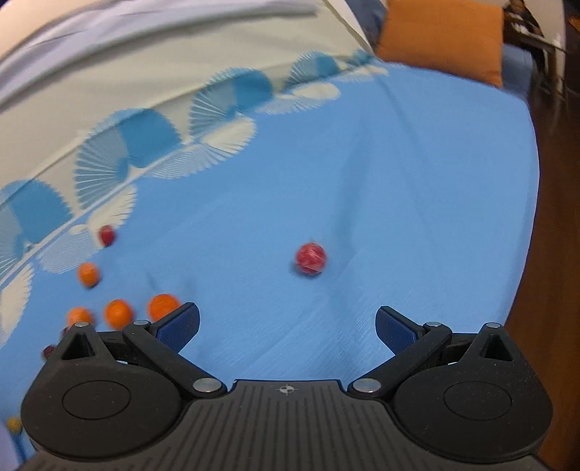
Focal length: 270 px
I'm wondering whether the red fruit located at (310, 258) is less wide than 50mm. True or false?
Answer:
true
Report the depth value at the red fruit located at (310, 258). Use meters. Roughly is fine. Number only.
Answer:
0.26
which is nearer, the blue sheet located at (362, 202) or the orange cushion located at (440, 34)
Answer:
blue sheet
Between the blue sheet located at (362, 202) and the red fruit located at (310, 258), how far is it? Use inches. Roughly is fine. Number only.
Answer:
5
